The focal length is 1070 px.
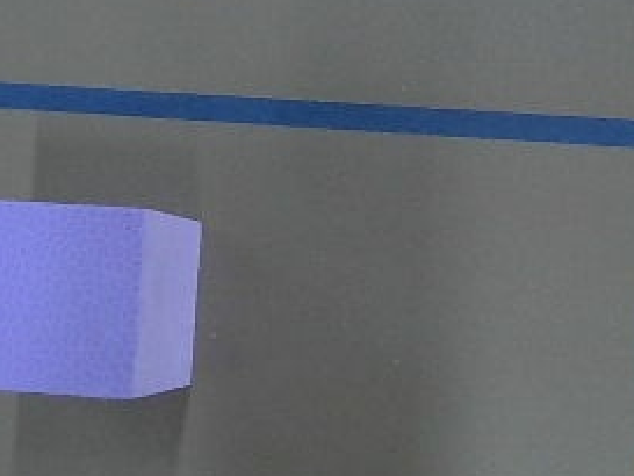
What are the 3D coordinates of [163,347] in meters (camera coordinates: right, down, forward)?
(-0.052, 0.037, 0.372)

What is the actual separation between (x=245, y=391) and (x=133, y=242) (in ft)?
0.27

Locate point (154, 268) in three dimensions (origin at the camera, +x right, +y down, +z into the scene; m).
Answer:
(-0.053, 0.010, 0.357)

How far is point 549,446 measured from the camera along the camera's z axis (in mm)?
381

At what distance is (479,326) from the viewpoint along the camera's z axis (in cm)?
38.7

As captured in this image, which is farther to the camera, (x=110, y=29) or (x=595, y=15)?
(x=110, y=29)

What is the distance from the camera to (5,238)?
1.164ft

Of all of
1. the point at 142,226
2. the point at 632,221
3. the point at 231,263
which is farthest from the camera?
the point at 231,263

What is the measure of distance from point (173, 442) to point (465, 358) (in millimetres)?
113

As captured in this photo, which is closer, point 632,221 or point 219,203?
point 632,221

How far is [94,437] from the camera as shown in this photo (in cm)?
41.0

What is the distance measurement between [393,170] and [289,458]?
11.3 cm

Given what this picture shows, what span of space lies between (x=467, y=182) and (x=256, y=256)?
83 mm

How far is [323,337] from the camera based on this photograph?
1.300 ft

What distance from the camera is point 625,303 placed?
378mm

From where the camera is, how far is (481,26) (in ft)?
1.28

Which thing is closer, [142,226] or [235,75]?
[142,226]

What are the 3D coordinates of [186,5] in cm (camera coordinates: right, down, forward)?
(-4.9, -8.8, 41.0)

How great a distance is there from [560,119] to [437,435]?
4.86 inches

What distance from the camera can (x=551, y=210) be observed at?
1.259ft

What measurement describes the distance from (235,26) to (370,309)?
4.65 inches

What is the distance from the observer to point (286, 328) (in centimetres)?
39.9

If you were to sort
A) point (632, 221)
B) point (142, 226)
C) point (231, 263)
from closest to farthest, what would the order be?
point (142, 226) < point (632, 221) < point (231, 263)
